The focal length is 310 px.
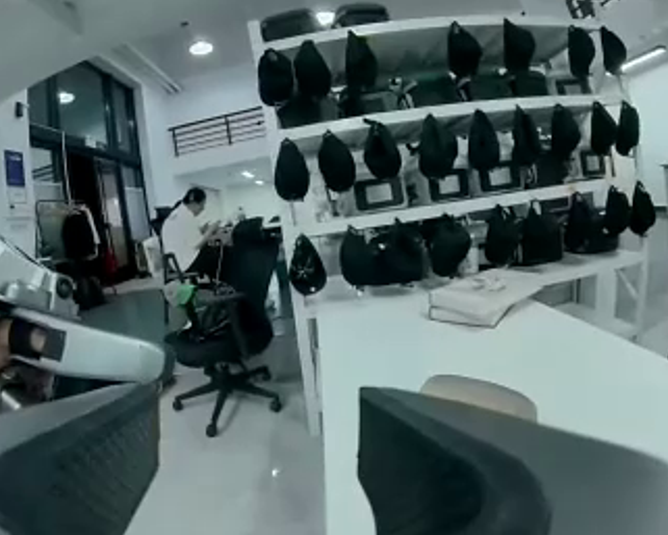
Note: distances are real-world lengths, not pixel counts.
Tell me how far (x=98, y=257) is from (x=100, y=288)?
2.554 feet

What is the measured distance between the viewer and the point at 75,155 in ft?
12.005

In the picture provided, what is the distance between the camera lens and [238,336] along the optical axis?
1525 mm

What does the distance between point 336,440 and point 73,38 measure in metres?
2.784

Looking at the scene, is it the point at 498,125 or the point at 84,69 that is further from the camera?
the point at 84,69

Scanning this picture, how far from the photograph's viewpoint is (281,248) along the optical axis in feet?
6.103

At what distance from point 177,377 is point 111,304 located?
2074 mm

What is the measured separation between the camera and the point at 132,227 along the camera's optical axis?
5089 mm

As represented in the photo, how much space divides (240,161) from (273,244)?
4.224m

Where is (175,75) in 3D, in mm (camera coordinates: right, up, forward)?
(-3167, 4024, 5236)

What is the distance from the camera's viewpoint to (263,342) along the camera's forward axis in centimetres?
169.7

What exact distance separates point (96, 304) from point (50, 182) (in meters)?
1.987

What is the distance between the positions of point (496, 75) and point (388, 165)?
0.927 m

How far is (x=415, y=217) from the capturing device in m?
1.357

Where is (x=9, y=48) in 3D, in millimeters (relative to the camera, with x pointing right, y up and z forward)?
(-2443, 1690, 1240)

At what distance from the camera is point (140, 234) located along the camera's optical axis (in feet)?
17.533

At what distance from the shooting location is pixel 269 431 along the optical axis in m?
1.534

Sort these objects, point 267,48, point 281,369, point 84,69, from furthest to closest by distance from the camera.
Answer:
point 84,69 → point 281,369 → point 267,48

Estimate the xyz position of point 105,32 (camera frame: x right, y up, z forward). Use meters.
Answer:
(-1.545, 1.671, 1.453)

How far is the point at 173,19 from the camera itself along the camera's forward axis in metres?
1.542

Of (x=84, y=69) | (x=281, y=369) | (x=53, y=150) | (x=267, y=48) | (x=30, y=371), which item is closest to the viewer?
(x=30, y=371)

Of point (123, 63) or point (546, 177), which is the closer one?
point (546, 177)

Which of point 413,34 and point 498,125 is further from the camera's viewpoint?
point 498,125
